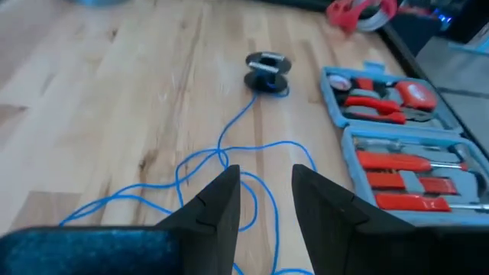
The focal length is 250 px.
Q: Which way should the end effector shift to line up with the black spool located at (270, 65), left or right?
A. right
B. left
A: A
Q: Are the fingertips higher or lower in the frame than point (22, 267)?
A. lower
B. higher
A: B
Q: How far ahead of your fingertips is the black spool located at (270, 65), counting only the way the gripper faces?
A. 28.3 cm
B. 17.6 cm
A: A
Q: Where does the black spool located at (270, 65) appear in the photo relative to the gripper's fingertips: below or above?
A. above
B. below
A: A
